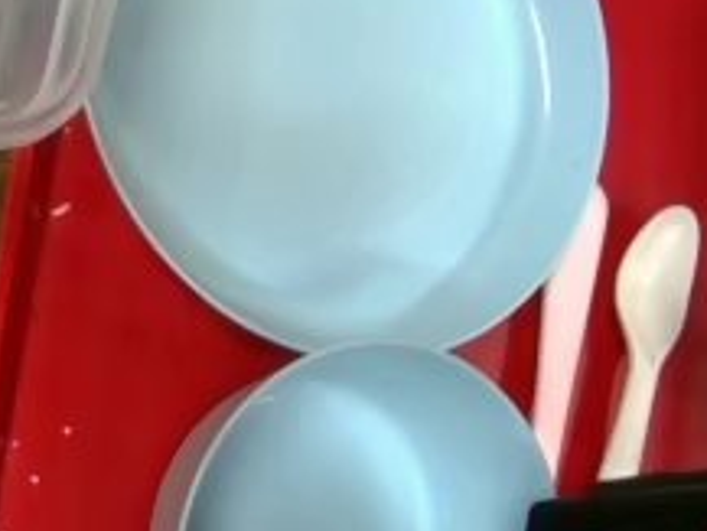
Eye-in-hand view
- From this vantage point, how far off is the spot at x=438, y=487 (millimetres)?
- around 326 mm
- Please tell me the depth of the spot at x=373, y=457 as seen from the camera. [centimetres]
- around 32.2 cm
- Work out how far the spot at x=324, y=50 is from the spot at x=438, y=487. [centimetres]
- around 13.7 cm
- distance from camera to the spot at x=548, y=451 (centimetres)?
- around 35.9 cm
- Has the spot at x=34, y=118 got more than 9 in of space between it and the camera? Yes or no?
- no
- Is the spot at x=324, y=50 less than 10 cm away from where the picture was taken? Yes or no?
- no
